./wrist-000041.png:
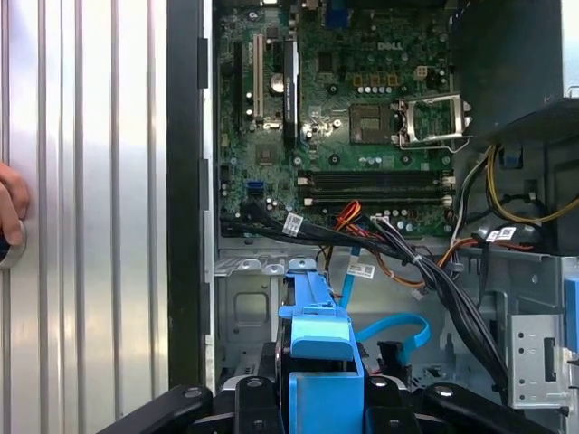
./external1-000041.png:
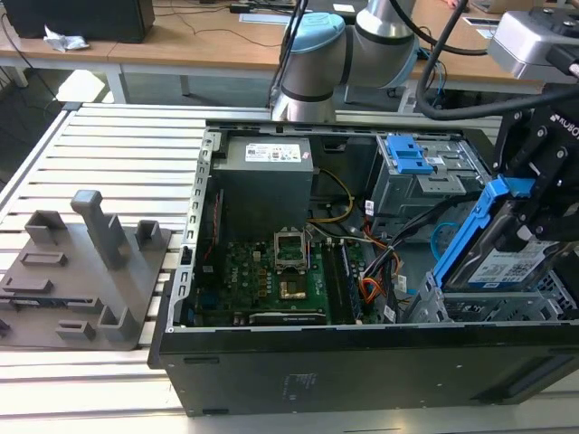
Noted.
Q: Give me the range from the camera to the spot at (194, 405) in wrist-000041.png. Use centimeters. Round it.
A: 10 centimetres, roughly.
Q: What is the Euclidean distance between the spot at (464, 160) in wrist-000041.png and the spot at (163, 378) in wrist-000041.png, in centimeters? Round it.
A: They're about 40 centimetres apart.
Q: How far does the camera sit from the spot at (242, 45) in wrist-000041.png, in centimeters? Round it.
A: 37 centimetres or so.
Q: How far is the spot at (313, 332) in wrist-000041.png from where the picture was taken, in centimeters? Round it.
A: That's 11 centimetres.
